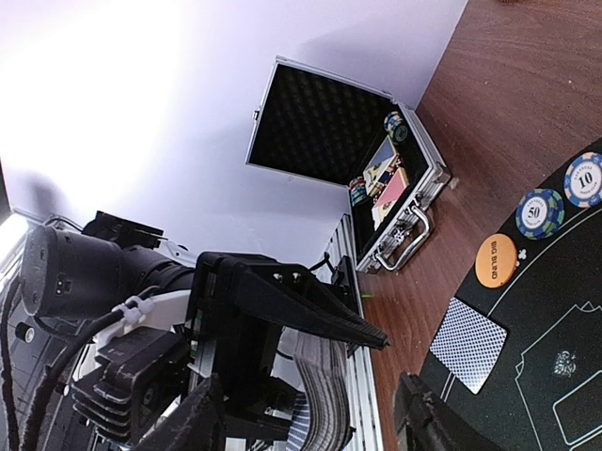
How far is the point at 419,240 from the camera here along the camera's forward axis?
1.229 ft

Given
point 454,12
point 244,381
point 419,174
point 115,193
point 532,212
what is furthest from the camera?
point 115,193

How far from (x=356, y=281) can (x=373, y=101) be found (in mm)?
309

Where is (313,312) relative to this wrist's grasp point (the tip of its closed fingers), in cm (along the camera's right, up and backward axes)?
(0.2, 1.2, -5.4)

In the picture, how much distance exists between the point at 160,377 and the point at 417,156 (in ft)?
1.295

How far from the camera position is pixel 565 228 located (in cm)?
18.3

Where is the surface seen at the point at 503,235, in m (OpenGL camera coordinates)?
(0.174, -0.011, -0.244)

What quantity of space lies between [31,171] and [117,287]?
737 mm

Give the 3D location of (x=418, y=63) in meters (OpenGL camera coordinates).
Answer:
(0.201, 0.286, -0.499)

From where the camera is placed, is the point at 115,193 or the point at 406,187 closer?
the point at 406,187

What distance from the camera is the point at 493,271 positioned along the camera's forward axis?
0.806 feet

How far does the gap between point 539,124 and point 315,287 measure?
24.6 cm

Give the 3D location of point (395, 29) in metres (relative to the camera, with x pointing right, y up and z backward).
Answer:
(0.154, 0.333, -0.465)

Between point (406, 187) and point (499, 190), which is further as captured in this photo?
point (406, 187)

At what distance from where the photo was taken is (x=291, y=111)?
0.512 metres

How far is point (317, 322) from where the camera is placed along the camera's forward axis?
145mm

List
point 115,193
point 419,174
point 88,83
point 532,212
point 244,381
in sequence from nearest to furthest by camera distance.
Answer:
point 244,381 → point 532,212 → point 419,174 → point 88,83 → point 115,193

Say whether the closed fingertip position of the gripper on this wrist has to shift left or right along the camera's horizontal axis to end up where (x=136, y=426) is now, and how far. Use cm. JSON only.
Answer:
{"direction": "left", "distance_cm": 6.5}

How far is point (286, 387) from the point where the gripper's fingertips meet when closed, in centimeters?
11.5

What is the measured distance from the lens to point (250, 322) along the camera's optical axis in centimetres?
17.5

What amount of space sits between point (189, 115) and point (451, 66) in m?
0.461

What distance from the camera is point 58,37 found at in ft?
1.381

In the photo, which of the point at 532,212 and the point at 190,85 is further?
the point at 190,85

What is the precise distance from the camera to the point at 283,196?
668mm

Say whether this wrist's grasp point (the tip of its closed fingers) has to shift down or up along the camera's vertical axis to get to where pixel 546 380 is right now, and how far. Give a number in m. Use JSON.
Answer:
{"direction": "down", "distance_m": 0.056}

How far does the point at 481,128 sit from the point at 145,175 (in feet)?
2.065

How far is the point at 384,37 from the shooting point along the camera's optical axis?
475 mm
